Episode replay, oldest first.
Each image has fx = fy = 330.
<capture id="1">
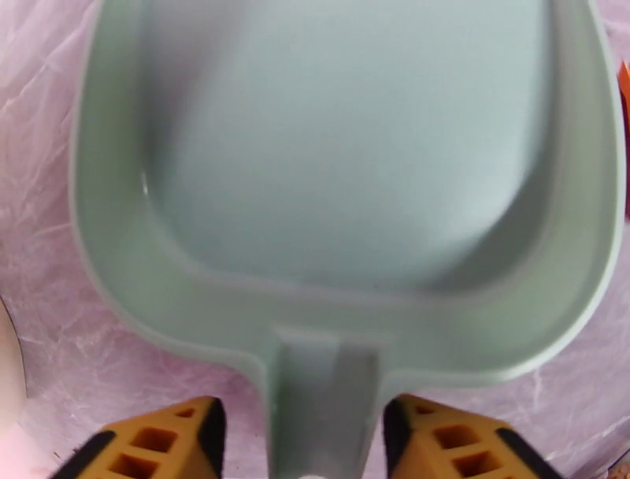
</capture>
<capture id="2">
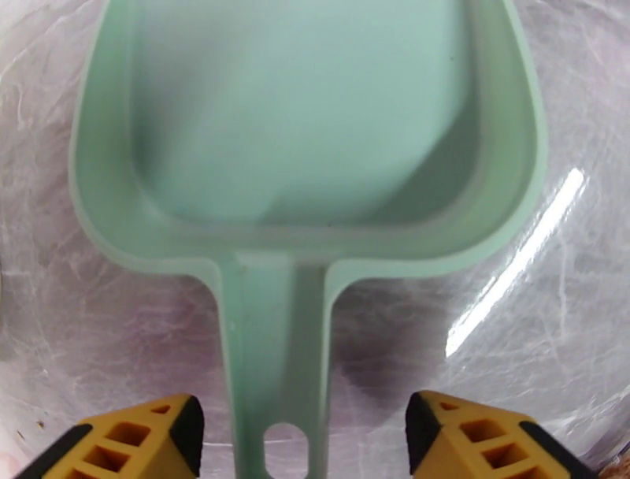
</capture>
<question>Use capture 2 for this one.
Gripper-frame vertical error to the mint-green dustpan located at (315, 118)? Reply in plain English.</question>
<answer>Roughly 7.5 cm up.</answer>
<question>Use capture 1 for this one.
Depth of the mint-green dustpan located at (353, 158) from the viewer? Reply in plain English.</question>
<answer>It's roughly 8.2 cm from the lens.</answer>
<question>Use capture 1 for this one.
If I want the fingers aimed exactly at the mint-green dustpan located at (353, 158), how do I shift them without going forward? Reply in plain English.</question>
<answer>1.0 cm right and 6.7 cm up to line up with the mint-green dustpan located at (353, 158).</answer>
